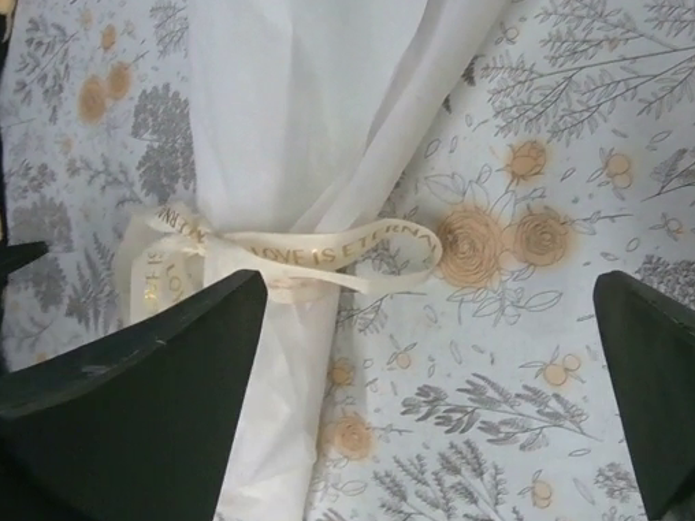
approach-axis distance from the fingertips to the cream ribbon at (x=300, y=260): 9.4 cm
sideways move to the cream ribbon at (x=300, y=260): 6.7 cm left
